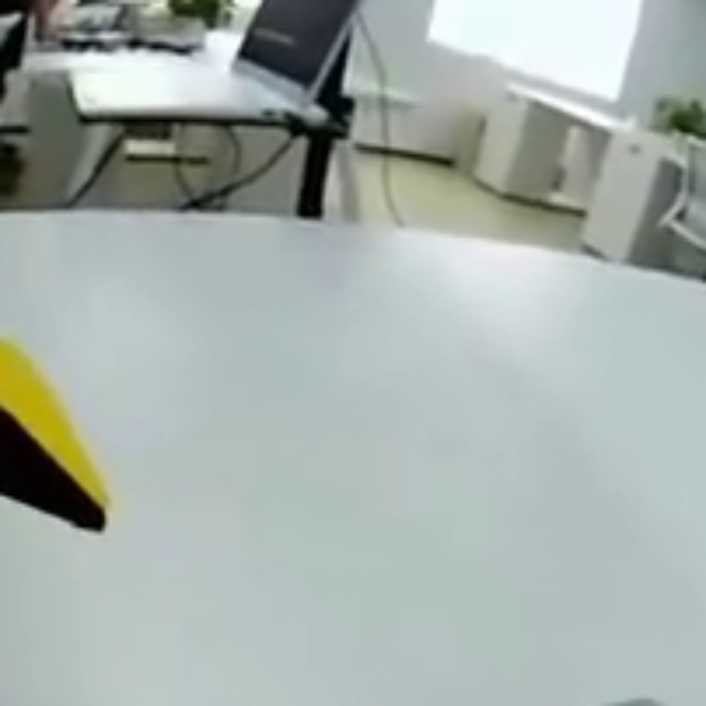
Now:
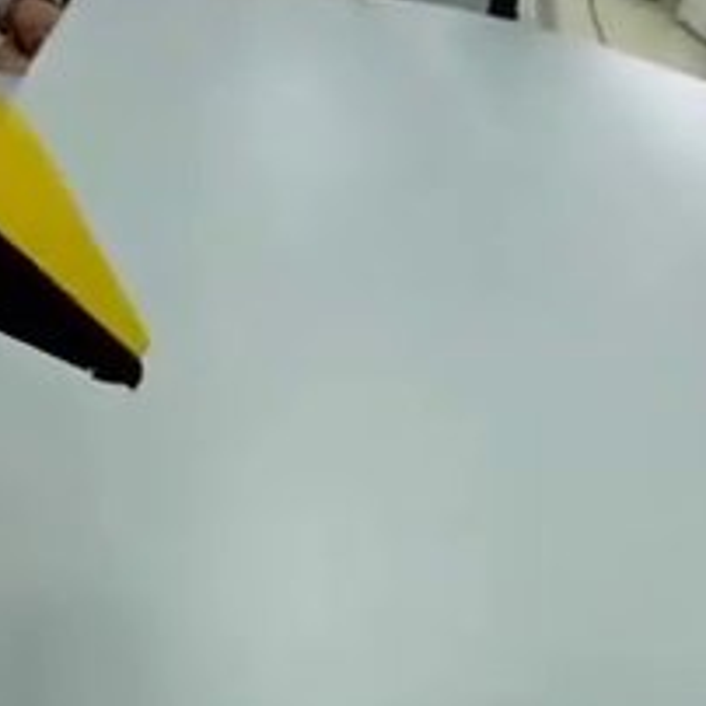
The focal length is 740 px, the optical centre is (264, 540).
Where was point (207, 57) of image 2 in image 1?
[69, 283]
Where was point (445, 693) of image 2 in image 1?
out of view
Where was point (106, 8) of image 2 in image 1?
out of view
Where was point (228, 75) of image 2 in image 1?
[88, 298]
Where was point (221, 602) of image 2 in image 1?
[156, 694]
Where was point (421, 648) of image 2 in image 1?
[316, 705]
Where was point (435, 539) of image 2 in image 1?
[311, 630]
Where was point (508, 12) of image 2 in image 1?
[315, 211]
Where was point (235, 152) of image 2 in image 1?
[105, 363]
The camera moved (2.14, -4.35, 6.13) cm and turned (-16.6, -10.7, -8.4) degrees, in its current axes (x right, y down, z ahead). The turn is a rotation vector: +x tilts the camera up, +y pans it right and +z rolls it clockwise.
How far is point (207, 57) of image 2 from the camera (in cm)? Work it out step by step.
Match in image 1: (69, 283)
Lens distortion: too large to triangulate
Depth by eye ~ 40.2 cm
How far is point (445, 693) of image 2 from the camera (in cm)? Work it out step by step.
Match in image 1: out of view, so can't triangulate
Depth by eye ~ 20.7 cm
